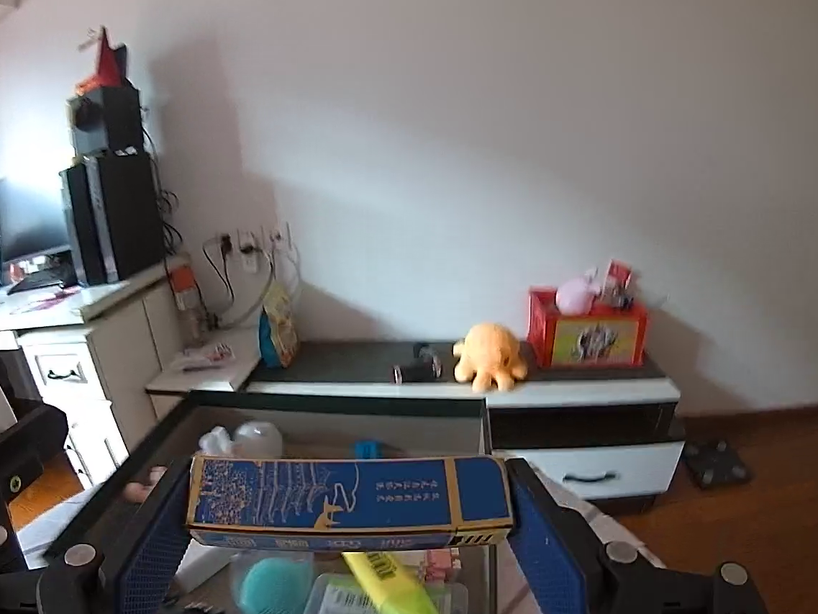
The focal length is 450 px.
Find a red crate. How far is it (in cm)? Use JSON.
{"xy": [560, 338], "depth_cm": 108.2}
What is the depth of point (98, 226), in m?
1.056
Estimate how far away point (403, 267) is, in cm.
129.3
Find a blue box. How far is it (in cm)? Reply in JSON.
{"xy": [424, 501], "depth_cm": 9.6}
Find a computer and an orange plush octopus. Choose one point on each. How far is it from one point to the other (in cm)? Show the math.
Computer: at (29, 205), depth ≈ 126.9 cm
Orange plush octopus: at (488, 358), depth ≈ 105.2 cm
Difference in the image plane ≈ 161.9 cm
Depth difference = 126.9 − 105.2 = 21.7 cm
Total distance = √(difference in the image plane² + depth difference²) = √(161.9² + 21.7²) = 163.3 cm
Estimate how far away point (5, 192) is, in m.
1.261
